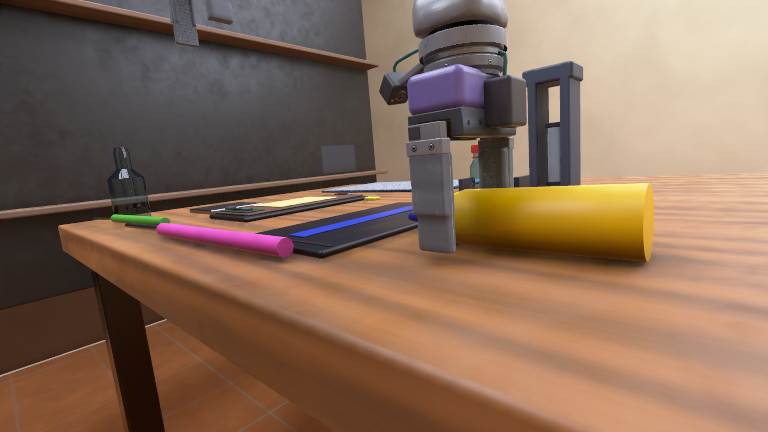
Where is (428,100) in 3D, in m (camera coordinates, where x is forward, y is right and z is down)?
(0.268, 0.033, -0.085)

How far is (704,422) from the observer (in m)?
0.103

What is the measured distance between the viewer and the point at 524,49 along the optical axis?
233.8cm

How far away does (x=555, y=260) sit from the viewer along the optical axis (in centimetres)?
26.1

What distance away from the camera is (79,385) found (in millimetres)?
1559

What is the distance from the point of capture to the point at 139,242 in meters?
0.488

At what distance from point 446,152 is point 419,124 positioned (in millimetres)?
29

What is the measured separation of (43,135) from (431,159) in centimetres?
117.3

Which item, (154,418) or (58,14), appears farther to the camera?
(58,14)

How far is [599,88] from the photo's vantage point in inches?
82.73

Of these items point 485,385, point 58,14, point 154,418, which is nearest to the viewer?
point 485,385

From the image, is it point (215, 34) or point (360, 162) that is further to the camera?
point (360, 162)

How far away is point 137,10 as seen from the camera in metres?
1.097

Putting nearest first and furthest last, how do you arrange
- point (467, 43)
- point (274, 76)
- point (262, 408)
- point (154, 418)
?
point (467, 43)
point (154, 418)
point (262, 408)
point (274, 76)

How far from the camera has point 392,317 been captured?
18.9cm

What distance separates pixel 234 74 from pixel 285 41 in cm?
28.4

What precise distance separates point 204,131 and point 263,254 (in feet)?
3.543

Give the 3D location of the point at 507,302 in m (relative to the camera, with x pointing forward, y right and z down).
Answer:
(0.195, 0.066, 0.047)

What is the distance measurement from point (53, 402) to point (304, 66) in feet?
5.573

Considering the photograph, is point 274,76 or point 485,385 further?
point 274,76

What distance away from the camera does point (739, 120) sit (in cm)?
174.5

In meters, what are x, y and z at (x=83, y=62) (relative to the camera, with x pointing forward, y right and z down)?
(1.008, -0.835, -0.426)

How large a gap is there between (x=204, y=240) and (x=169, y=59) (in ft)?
3.425
